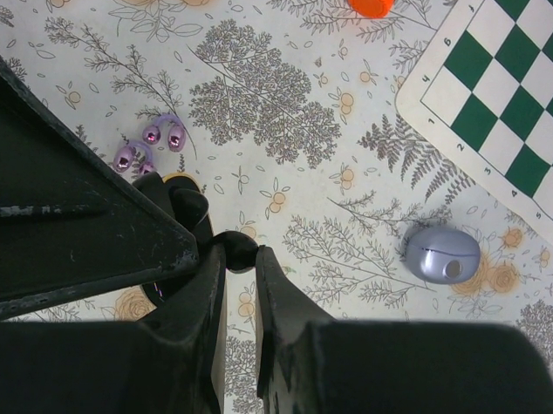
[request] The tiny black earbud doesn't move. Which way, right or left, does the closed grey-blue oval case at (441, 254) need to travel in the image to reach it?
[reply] Left
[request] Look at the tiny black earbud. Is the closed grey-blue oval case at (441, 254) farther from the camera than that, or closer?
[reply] Farther
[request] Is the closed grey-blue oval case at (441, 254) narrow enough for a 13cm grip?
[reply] Yes
